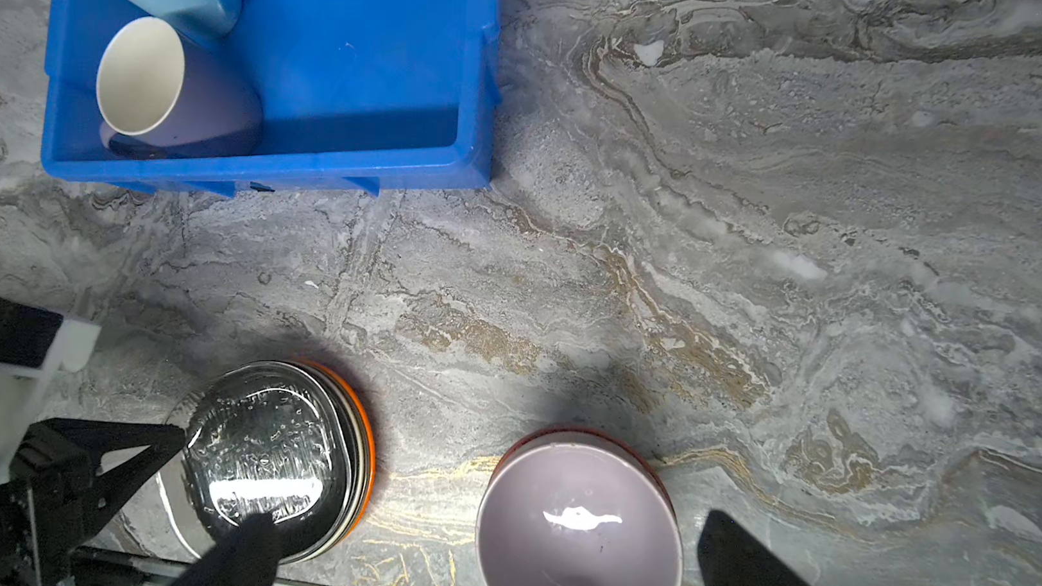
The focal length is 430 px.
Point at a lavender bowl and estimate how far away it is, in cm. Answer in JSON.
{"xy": [580, 537], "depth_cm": 28.6}
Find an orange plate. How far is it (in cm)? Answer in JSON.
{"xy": [366, 424], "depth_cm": 34.5}
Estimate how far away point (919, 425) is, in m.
0.269
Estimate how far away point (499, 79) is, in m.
0.353
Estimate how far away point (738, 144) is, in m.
0.305
